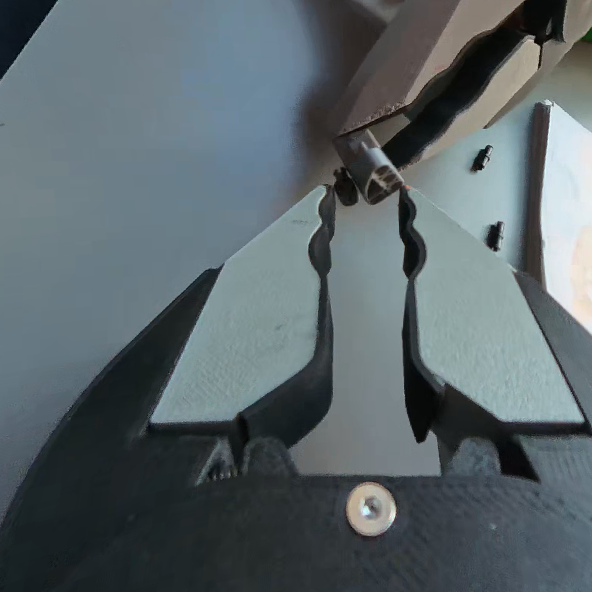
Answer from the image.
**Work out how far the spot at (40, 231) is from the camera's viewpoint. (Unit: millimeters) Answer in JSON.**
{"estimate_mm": 143}

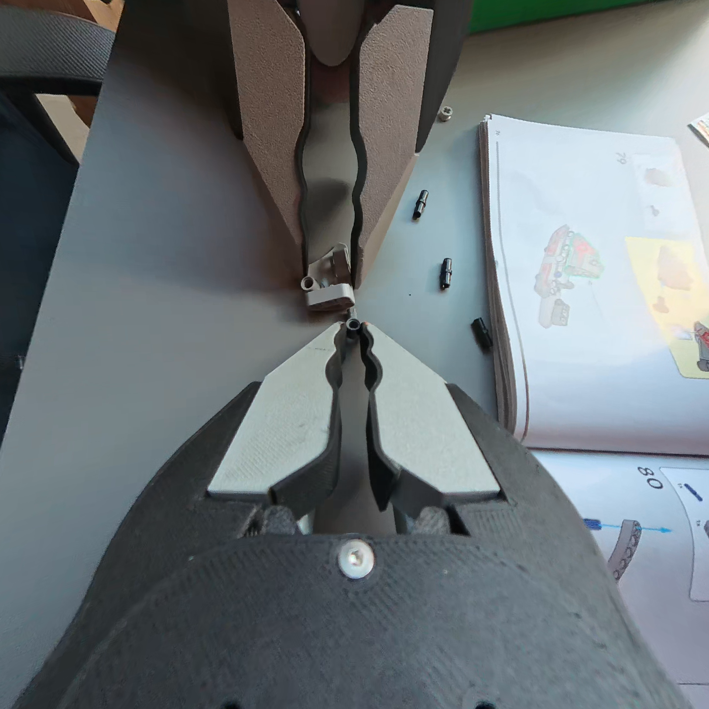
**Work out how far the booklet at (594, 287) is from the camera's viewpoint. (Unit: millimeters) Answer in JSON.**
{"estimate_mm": 157}

